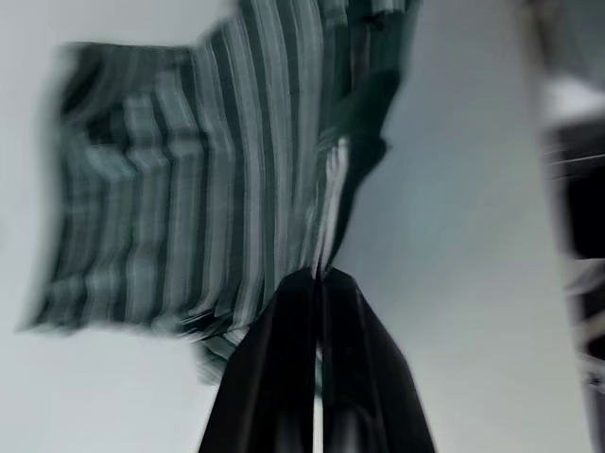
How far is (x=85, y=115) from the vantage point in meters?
0.254

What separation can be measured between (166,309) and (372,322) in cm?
19.8

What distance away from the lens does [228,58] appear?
0.218 m

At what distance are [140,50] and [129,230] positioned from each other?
16.2 cm

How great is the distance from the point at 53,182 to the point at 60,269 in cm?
8.4

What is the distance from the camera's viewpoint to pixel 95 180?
0.250 m

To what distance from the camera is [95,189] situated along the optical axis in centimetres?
25.0

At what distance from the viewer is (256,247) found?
0.683ft

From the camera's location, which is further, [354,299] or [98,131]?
[98,131]

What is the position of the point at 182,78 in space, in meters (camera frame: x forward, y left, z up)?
(0.231, 0.101, 0.135)

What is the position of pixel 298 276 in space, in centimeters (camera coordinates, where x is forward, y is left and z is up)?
(8.3, 0.3, -0.9)

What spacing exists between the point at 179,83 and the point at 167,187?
0.277 ft

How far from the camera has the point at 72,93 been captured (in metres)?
0.258

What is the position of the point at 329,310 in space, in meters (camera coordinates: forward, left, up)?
(0.070, -0.005, -0.016)

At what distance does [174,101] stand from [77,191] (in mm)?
120

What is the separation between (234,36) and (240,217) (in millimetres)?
136

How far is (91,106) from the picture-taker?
0.831ft

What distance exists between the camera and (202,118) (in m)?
0.225

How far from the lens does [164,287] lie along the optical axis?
8.76 inches

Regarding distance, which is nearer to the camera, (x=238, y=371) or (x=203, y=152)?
(x=238, y=371)
